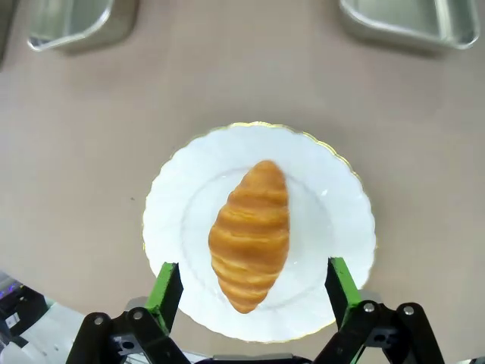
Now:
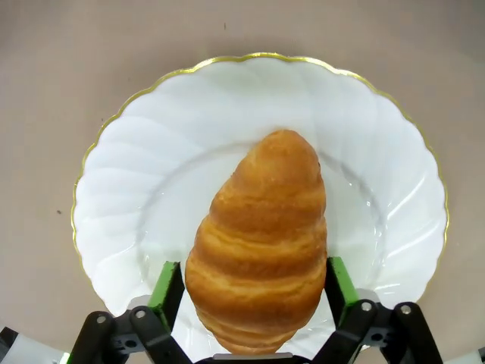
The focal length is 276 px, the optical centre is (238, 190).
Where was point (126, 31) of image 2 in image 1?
[208, 95]
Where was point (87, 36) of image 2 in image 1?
[183, 92]
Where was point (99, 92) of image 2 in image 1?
[188, 127]
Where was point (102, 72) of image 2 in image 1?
[192, 115]
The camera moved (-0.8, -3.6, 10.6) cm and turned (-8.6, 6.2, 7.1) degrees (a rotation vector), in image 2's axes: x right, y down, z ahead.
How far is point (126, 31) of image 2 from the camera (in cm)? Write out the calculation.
Same point in image 1: (208, 95)
Lens distortion: too large to triangulate
Depth ≈ 11.5 cm
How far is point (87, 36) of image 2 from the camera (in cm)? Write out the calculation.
Same point in image 1: (183, 92)
Lens distortion: too large to triangulate
Depth ≈ 11.9 cm
